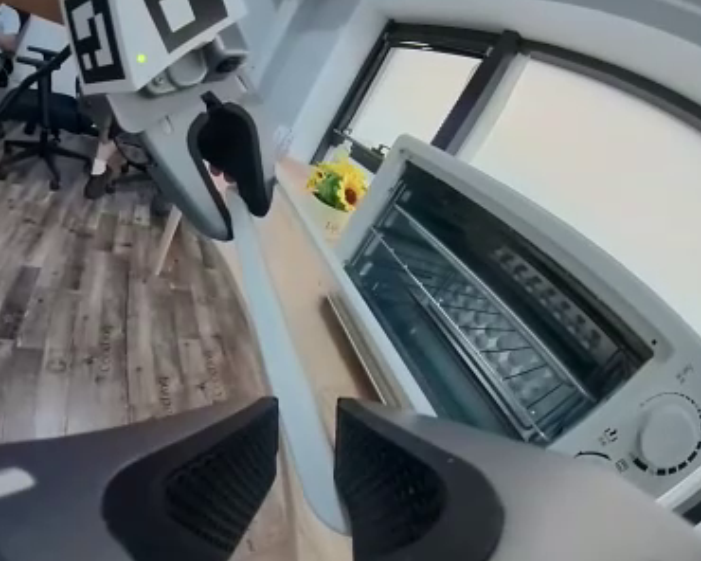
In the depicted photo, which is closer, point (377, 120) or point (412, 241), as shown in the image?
point (412, 241)

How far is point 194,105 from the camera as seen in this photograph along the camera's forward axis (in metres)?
0.146

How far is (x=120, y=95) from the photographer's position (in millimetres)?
105

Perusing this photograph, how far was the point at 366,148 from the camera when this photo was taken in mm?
1673

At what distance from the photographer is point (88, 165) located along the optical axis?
1.444 m

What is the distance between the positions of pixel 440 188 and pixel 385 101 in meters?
1.671

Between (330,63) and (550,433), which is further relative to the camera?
(330,63)

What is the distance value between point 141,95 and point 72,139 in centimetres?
257.3

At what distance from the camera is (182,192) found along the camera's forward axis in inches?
6.16

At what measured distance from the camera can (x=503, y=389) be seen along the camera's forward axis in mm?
442

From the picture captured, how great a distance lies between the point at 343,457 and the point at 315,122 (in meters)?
2.054

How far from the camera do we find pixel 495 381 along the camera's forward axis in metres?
0.454

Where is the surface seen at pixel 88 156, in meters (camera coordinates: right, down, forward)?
(-1.826, -0.864, 1.398)

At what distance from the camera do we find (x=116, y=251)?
1.132 metres

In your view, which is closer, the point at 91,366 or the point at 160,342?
the point at 91,366

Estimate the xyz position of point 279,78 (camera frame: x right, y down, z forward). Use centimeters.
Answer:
(-53.1, -162.2, 192.8)

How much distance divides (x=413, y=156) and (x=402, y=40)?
1759 millimetres
